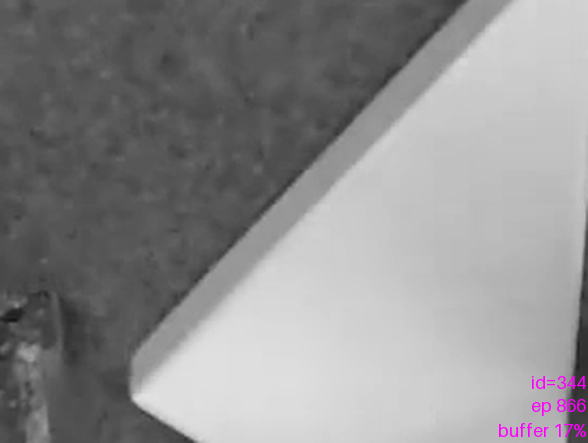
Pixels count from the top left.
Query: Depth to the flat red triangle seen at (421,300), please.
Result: Approximately 4.6 inches.
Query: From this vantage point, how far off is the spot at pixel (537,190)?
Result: Approximately 4.4 inches.
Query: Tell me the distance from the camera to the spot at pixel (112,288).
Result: Approximately 4.6 inches.
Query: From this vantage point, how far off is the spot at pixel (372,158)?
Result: Approximately 4.2 inches.
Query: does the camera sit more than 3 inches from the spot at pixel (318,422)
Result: Yes.
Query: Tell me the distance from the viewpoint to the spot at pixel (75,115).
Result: Approximately 4.1 inches.
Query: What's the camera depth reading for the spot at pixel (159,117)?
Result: Approximately 4.2 inches.
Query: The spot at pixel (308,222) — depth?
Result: Approximately 4.4 inches.
